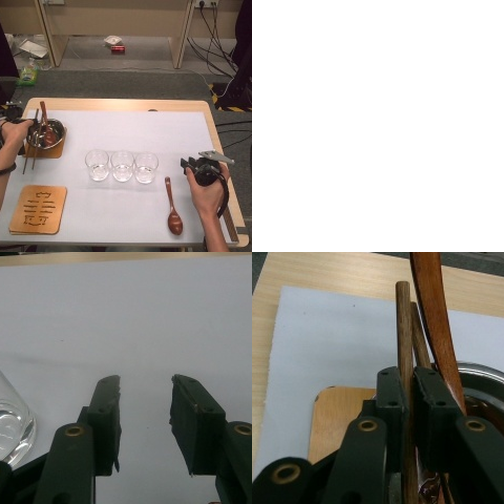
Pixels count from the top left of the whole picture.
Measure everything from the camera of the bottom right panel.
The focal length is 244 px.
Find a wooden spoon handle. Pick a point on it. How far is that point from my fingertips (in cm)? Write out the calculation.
Where the fingertips would meet: at (406, 386), depth ≈ 11.4 cm
Wooden spoon handle: at (431, 297), depth ≈ 11.2 cm
Forward = object depth - fingertip depth = 11.2 - 11.4 = -0.2 cm
Right of the fingertips ≈ 1.2 cm
Down from the fingertips ≈ -4.1 cm
Total distance = sqrt(forward^2 + right^2 + down^2) = sqrt((-0.2)^2 + 1.2^2 + (-4.1)^2) = 4.3 cm
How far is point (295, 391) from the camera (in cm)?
16.5
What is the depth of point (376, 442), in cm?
6.4
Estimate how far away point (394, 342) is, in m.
0.20
